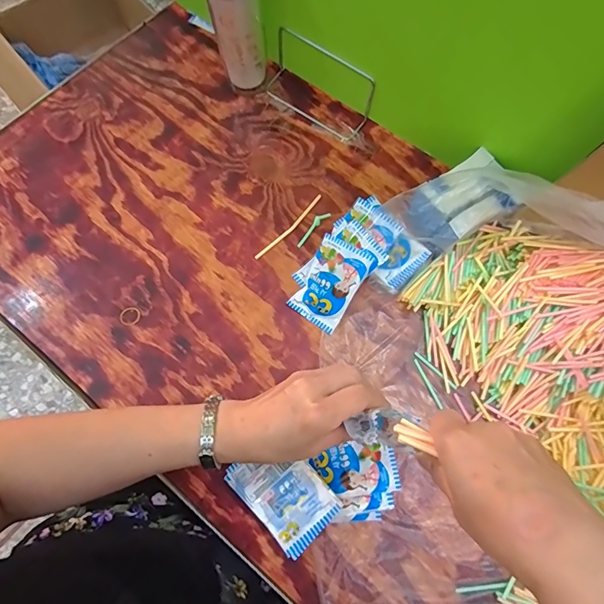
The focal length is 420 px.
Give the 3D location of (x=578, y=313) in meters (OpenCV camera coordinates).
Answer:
(0.304, 0.012, 0.463)

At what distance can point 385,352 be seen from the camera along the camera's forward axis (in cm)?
50.0

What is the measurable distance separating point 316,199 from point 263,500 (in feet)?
1.199

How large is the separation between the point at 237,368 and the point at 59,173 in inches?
13.95

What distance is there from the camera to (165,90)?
23.62 inches

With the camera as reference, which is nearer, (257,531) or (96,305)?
(257,531)

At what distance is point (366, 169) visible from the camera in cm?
57.7

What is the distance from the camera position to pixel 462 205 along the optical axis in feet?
1.593

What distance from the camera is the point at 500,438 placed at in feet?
0.813

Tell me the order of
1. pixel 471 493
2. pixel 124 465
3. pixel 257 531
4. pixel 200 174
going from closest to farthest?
pixel 471 493 < pixel 124 465 < pixel 257 531 < pixel 200 174

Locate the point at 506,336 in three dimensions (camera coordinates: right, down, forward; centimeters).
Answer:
(23.4, 4.0, 48.3)

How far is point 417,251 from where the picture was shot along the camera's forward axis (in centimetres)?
51.6

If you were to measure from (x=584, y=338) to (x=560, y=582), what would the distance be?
1.140 ft

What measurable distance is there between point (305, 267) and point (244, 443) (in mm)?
250

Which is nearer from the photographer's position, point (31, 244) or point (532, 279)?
point (532, 279)

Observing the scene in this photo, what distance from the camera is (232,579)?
1.308 ft

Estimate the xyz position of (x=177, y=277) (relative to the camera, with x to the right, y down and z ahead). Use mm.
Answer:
(-154, -31, 522)

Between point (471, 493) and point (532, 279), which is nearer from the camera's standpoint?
point (471, 493)

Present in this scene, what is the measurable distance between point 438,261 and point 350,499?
0.957ft

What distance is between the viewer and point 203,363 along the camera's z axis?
0.492m

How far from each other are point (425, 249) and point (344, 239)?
104 mm

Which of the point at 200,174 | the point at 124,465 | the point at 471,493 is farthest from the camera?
the point at 200,174

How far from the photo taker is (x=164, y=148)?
572 mm
